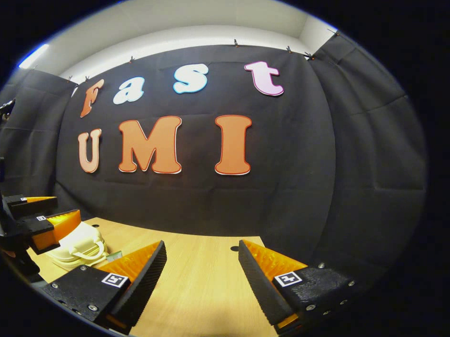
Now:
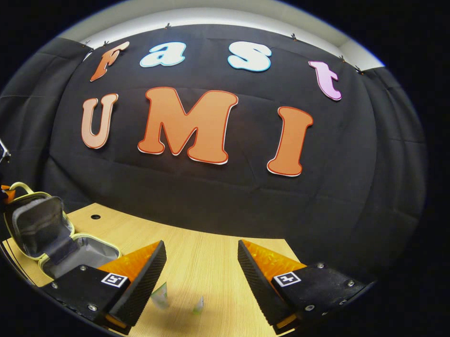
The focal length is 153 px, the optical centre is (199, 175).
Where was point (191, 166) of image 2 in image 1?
[157, 178]
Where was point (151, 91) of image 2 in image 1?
[122, 124]
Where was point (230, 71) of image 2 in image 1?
[175, 96]
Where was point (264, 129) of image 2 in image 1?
[206, 139]
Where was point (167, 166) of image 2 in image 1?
[141, 180]
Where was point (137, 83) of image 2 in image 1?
[113, 118]
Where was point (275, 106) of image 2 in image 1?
[213, 117]
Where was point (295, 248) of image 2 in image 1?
[274, 244]
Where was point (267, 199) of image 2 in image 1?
[225, 198]
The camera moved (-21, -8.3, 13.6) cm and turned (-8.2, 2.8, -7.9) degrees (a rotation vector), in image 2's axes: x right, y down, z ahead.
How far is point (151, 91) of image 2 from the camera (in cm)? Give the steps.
In image 1: (122, 124)
Lens distortion: too large to triangulate
Depth ≈ 52.6 cm
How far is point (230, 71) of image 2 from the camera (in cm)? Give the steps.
In image 1: (175, 96)
Lens distortion: too large to triangulate
Depth ≈ 46.9 cm
